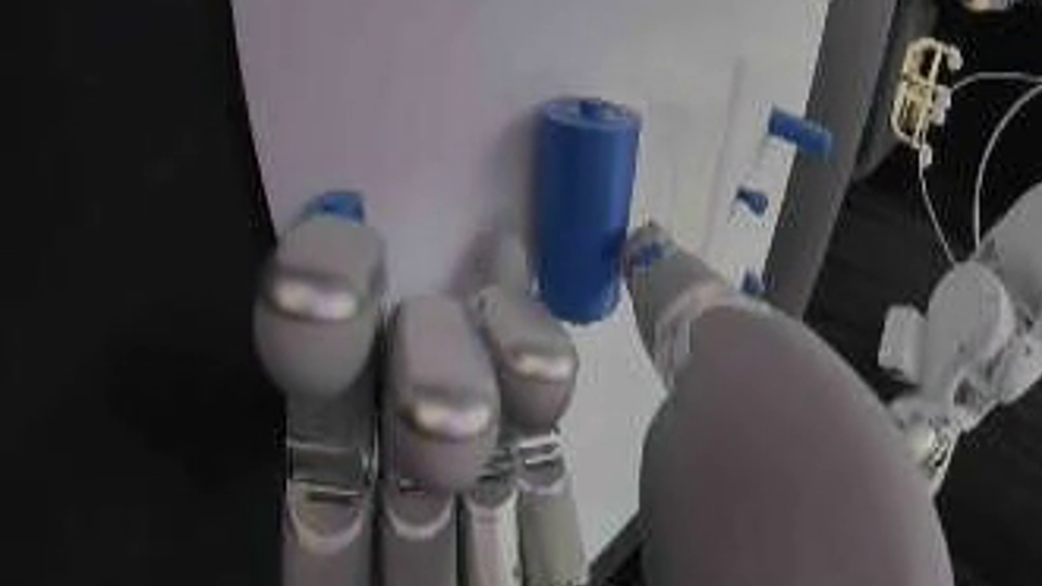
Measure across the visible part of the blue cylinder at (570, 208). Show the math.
Real size ≈ 2.9 cm
Edges: (536, 205), (627, 215)
Size in pixels = sqrt((627 - 536)^2 + (215 - 205)^2) = 92 px
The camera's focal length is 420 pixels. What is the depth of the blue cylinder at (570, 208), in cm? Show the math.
Distance = focal length * real size / size in pixels = 420 * 2.9 / 92 = 13.2 cm
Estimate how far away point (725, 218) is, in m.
0.266
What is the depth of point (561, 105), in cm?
12.9
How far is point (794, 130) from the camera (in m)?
0.241
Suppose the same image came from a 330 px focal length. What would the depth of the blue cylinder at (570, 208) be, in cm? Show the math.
Distance = focal length * real size / size in pixels = 330 * 2.9 / 92 = 10.4 cm
